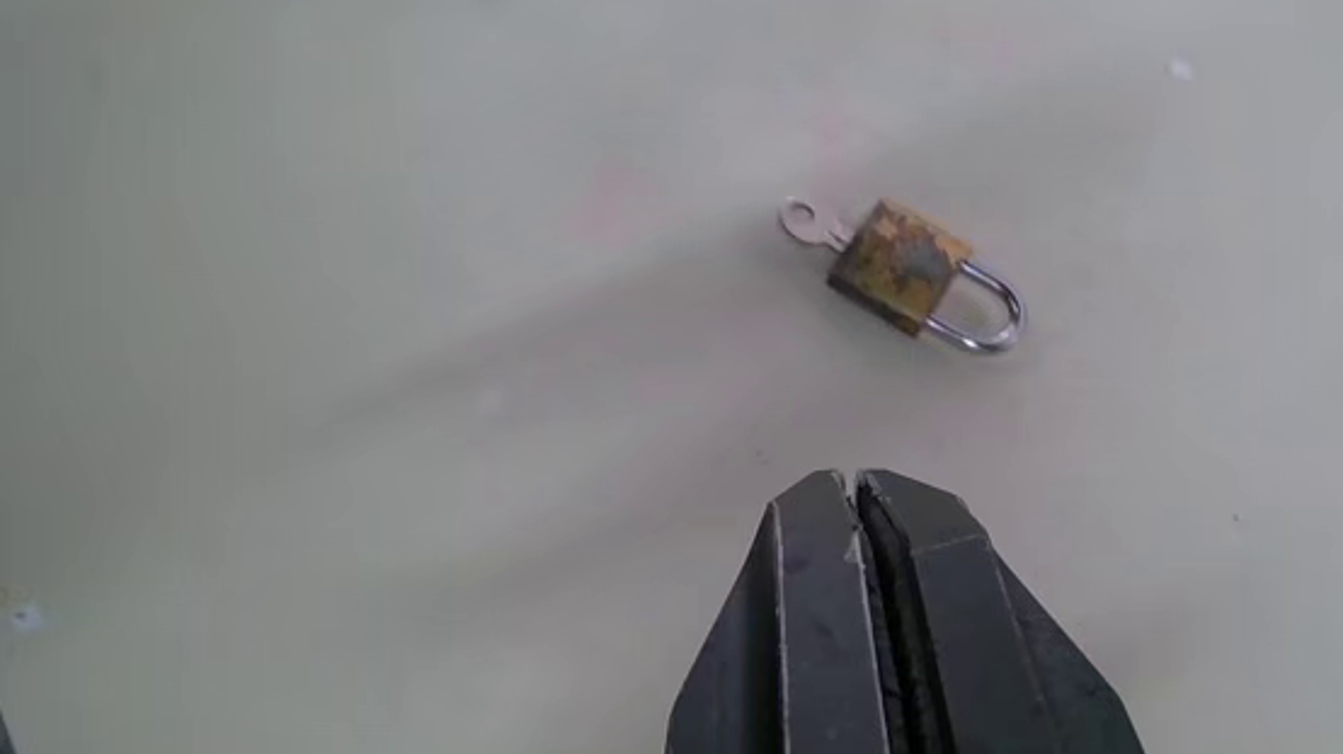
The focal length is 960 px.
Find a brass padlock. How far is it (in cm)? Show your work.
Pixel: (898, 263)
Opposite edges: (790, 198), (1016, 336)
Size in the image = sqrt((1016 - 790)**2 + (336 - 198)**2) = 265 px
Actual size ~ 5.7 cm
Distance = focal length * actual size / size in the image = 960 * 5.7 / 265 = 20.6 cm
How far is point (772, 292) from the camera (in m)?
0.20
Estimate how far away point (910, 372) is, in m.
0.20
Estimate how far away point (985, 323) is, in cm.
20.3
